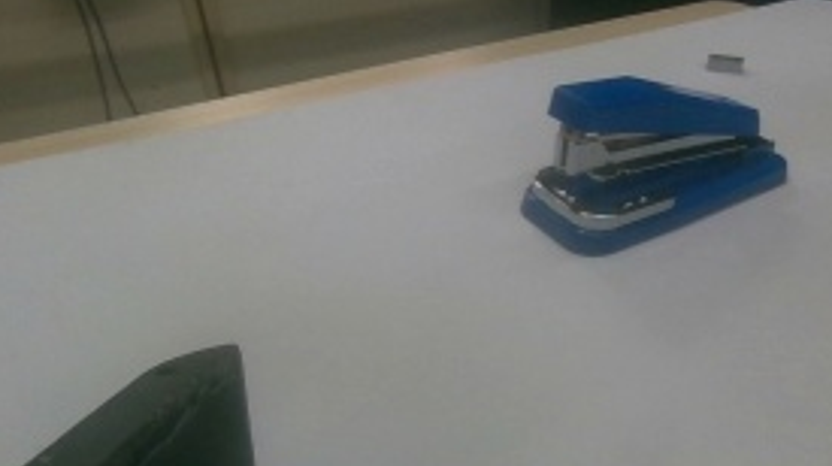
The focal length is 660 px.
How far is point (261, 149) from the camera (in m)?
0.36
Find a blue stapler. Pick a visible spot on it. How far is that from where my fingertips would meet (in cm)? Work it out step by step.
Where the fingertips would meet: at (534, 373), depth ≈ 11.4 cm
Blue stapler: at (664, 155), depth ≈ 29.5 cm
Ahead = object depth - fingertip depth = 29.5 - 11.4 = 18.1 cm
Right of the fingertips ≈ 7.4 cm
Down from the fingertips ≈ -8.6 cm
Distance = sqrt(ahead^2 + right^2 + down^2) = sqrt(18.1^2 + 7.4^2 + (-8.6)^2) = 21.4 cm
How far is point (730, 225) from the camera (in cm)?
29.8
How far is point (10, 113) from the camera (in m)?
1.20
